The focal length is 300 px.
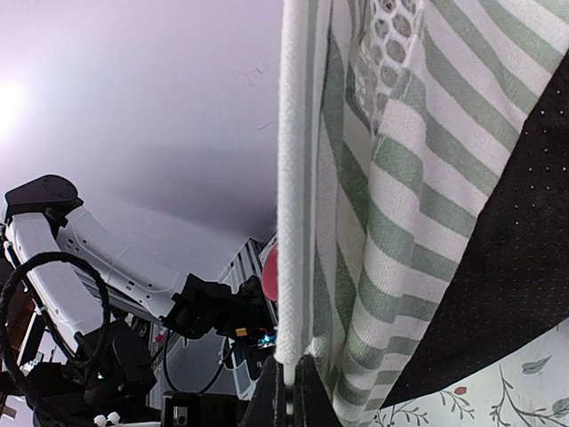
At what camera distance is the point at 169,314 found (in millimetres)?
388

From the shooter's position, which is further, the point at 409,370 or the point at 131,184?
the point at 131,184

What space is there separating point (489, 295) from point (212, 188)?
0.529 meters

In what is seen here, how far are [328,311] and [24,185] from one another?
41.2 cm

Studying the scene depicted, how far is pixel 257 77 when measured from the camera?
0.529m

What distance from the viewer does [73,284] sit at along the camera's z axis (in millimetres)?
270

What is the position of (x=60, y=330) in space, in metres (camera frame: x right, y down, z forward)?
(-0.234, 0.123, 0.237)

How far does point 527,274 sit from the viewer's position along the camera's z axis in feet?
0.623

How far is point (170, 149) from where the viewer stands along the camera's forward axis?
0.555 m

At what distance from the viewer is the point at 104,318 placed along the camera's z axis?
25.3 centimetres

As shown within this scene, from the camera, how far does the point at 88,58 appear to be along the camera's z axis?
0.429m

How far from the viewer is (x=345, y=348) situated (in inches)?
4.07

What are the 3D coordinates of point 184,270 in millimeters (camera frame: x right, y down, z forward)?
(-244, 142, 689)

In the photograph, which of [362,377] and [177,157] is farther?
[177,157]

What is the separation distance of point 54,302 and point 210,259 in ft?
1.489

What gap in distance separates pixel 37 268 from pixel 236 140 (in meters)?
0.422

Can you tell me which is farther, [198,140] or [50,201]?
[198,140]

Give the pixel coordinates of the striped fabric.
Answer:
(400, 205)
